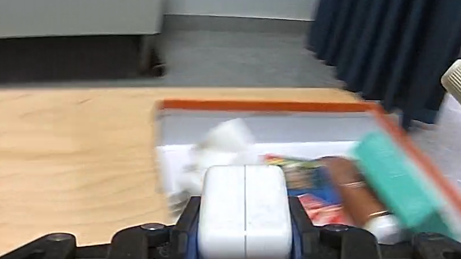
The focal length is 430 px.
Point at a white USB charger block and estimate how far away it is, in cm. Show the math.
Position in the image: (245, 238)
Edges: (198, 240), (292, 239)
Apparent span = √((292 - 198)² + (240 - 239)²) = 94 px
True span ≈ 2.6 cm
Distance from the camera = focal length · true span / apparent span = 430 · 2.6 / 94 = 11.9 cm
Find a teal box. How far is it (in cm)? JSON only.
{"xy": [402, 183], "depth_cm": 31.3}
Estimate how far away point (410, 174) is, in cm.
31.4
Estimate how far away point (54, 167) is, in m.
0.344
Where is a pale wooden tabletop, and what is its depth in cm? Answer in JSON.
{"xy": [5, 166], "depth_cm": 33.1}
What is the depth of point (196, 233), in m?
0.120
